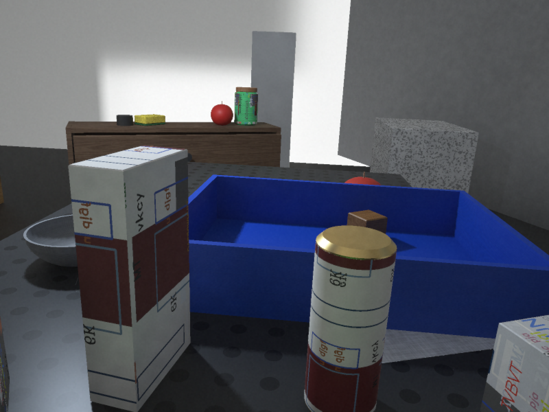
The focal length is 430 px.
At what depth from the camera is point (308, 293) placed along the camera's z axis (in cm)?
42.4

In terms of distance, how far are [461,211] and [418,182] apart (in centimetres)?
209.4

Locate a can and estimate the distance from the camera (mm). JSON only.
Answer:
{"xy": [348, 318], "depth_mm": 276}

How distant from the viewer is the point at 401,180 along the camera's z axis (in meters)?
1.072

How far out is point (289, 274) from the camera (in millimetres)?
421

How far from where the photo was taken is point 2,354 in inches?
12.16

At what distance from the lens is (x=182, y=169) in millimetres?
335

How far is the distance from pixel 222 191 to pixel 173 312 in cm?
37.7

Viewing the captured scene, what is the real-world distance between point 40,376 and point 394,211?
52.8cm

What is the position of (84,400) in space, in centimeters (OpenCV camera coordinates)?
(-13.9, 14.3, 31.8)

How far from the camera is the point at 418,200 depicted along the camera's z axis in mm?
682

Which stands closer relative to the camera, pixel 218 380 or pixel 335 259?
pixel 335 259

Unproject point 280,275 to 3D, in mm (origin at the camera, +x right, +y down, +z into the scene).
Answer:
(6, 68, 422)

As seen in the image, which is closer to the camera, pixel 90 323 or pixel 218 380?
pixel 90 323

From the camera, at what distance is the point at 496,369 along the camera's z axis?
0.307 meters

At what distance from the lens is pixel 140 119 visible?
4.598 ft

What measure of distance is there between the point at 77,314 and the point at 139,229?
202mm

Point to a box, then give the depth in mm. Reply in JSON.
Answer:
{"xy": [132, 268], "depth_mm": 281}
